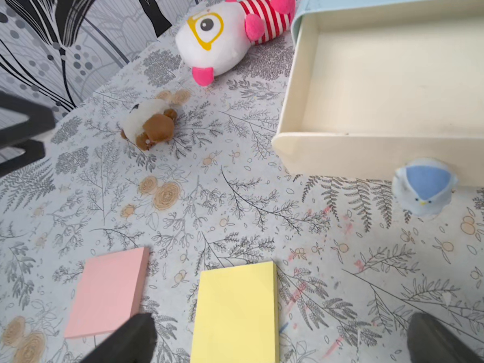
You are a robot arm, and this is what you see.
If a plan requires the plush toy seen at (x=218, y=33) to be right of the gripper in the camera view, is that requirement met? no
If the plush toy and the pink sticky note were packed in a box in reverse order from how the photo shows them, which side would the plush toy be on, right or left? left
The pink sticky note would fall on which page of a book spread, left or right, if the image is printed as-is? left
